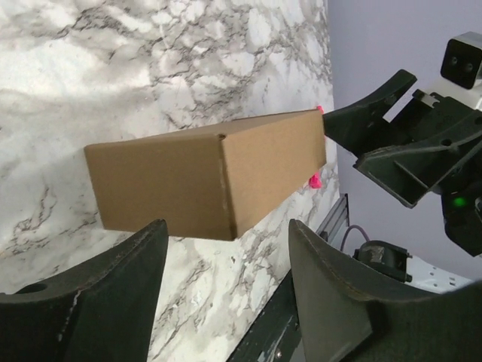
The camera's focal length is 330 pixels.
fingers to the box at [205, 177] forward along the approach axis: 0.018 meters
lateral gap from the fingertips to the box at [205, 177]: 0.010 meters to the left
